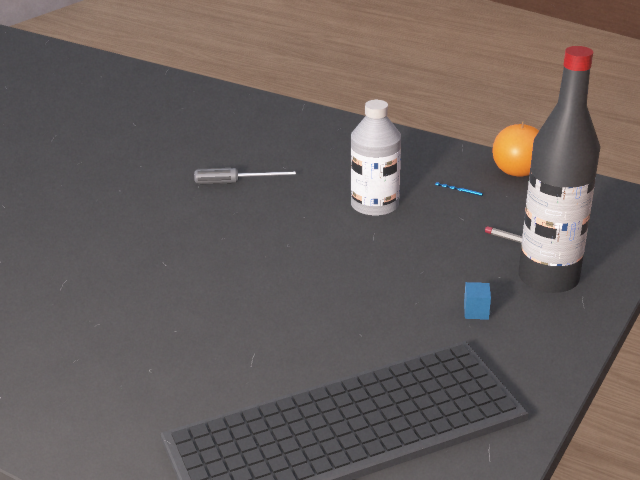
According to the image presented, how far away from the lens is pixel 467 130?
3113mm

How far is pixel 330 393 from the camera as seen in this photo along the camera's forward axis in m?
1.068

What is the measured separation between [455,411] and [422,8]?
314.4 cm

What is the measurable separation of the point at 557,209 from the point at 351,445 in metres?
0.382

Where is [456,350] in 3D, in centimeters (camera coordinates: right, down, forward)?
(15.2, 12.3, 112.4)

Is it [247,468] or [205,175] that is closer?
[247,468]

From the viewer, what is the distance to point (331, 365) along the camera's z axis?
113.2cm

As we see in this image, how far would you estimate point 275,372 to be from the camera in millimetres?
1123

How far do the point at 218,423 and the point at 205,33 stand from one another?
116.08 inches

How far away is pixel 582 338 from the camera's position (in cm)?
116.4

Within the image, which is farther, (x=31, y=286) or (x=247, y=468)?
(x=31, y=286)

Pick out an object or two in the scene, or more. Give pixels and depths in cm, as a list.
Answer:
- block [477,300]: 118.2 cm
- screwdriver [226,175]: 145.8 cm

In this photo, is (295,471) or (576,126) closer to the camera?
(295,471)

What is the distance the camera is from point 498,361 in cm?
113.3

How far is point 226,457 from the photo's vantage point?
0.996 m

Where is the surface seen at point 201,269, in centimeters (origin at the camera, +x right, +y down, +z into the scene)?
(-15.2, 3.8, 129.1)

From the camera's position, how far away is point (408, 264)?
1.293m

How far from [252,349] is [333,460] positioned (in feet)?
0.696
